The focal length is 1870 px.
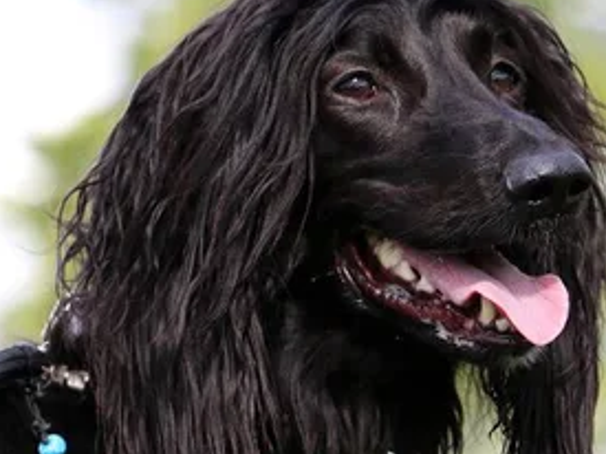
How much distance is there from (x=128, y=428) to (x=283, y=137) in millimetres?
646

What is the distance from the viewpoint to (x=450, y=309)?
3.62 meters

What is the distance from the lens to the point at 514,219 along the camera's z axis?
3.52 metres

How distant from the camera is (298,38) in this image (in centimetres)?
376

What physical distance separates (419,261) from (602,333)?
0.63 meters

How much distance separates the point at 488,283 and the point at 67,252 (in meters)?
0.84

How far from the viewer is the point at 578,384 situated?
3.92 metres

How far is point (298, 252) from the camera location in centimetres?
365

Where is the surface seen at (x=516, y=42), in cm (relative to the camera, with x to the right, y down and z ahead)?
(46, -40, 405)

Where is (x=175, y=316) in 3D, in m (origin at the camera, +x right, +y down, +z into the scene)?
(-0.24, 0.17, 3.50)

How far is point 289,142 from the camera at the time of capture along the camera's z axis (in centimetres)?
365

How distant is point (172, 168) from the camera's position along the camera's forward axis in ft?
12.0

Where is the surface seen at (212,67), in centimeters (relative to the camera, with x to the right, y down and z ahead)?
(-18, -32, 375)

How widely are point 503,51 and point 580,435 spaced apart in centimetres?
84

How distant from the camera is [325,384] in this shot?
366 centimetres

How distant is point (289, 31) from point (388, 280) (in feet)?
1.82

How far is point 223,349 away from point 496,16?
1.01 meters

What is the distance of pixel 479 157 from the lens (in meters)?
3.56
